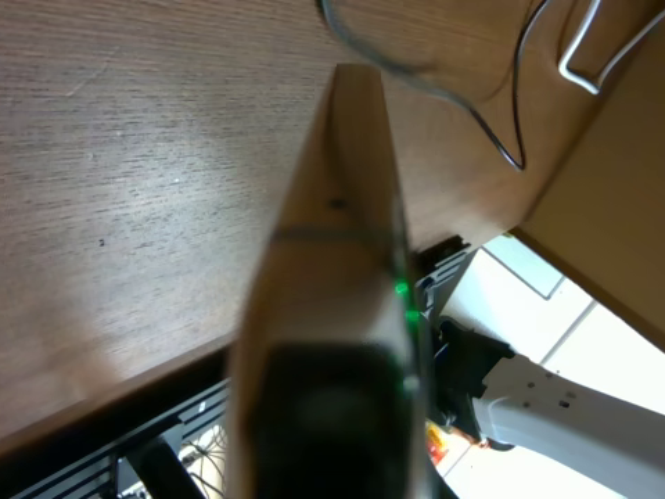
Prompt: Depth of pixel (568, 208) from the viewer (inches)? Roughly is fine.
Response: About 31 inches

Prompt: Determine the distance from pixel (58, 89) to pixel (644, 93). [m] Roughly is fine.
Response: About 0.79 meters

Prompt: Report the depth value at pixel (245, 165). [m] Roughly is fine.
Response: About 0.24 meters

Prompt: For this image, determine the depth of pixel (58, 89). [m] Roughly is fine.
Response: About 0.16 meters

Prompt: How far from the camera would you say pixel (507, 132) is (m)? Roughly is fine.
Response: About 0.48 meters

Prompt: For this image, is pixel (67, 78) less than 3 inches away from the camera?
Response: Nope

